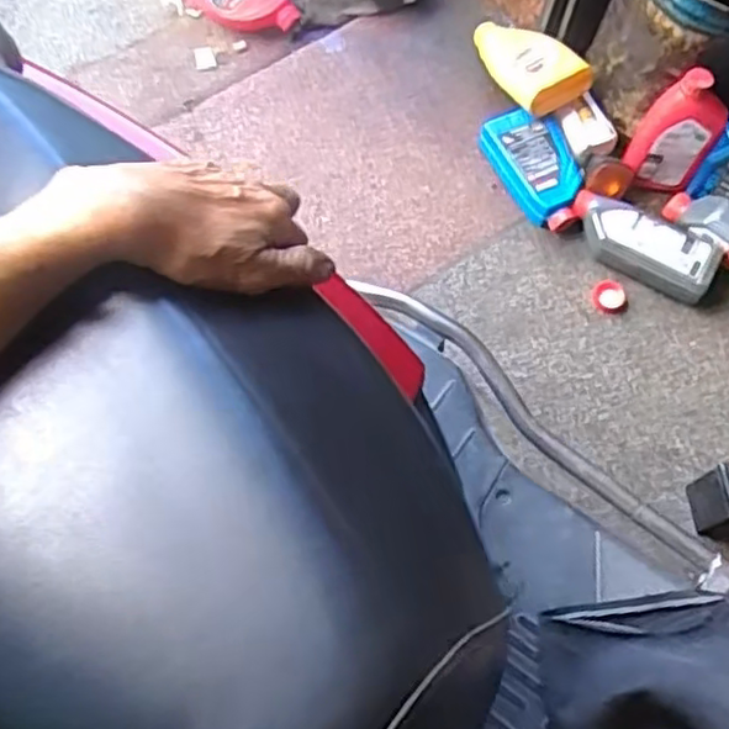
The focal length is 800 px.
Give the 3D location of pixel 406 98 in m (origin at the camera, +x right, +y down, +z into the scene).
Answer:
(0.072, -0.458, 1.364)

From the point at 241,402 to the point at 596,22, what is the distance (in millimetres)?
1234

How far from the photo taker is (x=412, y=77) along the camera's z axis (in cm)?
138.5

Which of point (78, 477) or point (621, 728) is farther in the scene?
point (621, 728)

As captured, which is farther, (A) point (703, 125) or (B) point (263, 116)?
(B) point (263, 116)

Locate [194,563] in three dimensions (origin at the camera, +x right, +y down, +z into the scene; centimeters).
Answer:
(-7.1, 8.3, 33.9)

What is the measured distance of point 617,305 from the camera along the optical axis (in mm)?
1231

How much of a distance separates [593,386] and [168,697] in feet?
3.16

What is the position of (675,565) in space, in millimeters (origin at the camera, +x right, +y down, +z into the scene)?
(257, 166, 679)

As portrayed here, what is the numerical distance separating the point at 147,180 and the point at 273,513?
6.57 inches

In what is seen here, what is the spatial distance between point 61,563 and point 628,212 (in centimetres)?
105.2

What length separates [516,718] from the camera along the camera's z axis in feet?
2.11

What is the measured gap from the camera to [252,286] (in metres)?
0.40

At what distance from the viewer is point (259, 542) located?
334mm

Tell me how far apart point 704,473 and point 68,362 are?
0.99 metres

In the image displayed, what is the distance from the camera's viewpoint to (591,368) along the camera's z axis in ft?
3.92

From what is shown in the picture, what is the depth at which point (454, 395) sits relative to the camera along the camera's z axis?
2.362 feet

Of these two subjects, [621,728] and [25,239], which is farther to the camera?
[621,728]

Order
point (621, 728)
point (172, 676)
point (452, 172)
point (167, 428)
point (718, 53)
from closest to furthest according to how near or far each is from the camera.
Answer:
point (172, 676)
point (167, 428)
point (621, 728)
point (718, 53)
point (452, 172)

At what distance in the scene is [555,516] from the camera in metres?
0.69

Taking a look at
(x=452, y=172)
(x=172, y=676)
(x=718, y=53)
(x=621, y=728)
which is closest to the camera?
(x=172, y=676)

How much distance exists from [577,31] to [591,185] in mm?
285

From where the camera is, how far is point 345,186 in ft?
4.34
